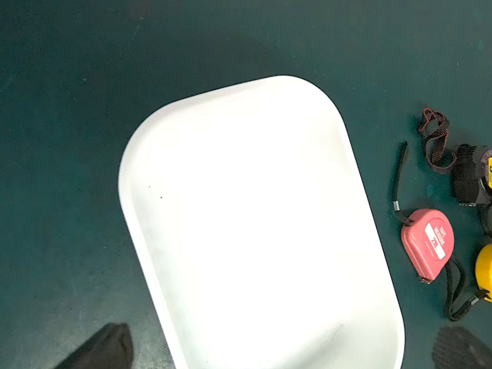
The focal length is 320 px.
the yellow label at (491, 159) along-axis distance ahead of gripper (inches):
10.5
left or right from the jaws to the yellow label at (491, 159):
right
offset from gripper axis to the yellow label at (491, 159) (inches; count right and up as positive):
9.3, -2.9
